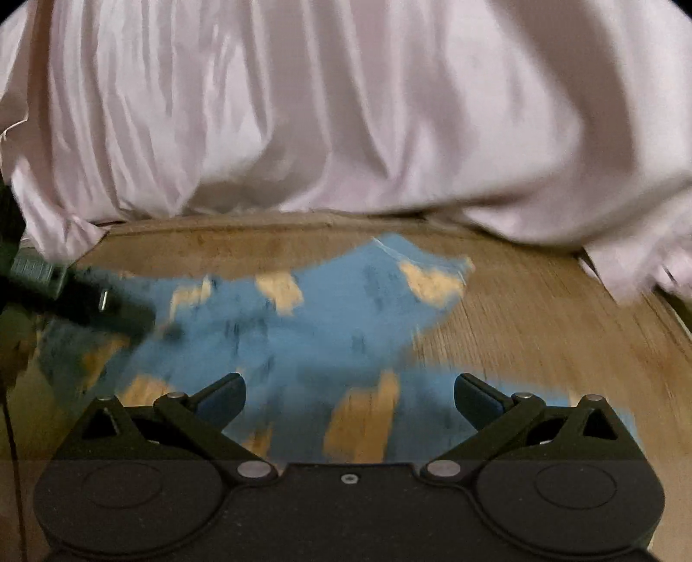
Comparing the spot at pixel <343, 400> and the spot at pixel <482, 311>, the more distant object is the spot at pixel <482, 311>.
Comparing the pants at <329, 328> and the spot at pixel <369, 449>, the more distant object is the pants at <329, 328>.
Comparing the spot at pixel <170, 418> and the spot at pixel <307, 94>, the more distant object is the spot at pixel <307, 94>.
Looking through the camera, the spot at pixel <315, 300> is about 31.7 cm away.
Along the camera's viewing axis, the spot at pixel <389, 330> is 28.6 cm out.
